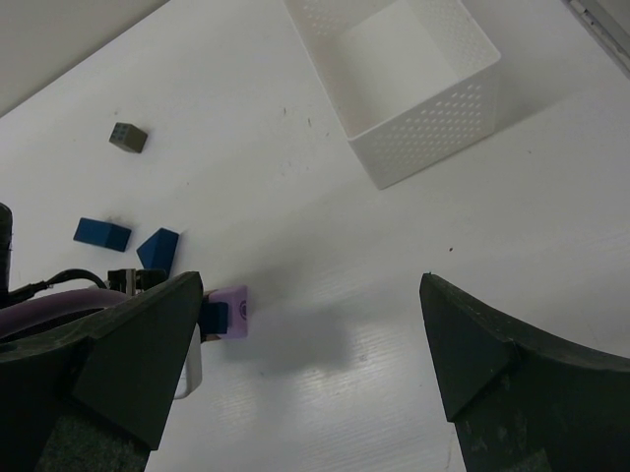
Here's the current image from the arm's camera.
### In the left-right direction, how far is the perforated tray at (413, 88) from the fingers? Answer in centimetres. Positive means right.
+9.4

### From where this photo was taken, how far away is the perforated tray at (413, 88)? Answer in centimetres.
38.6

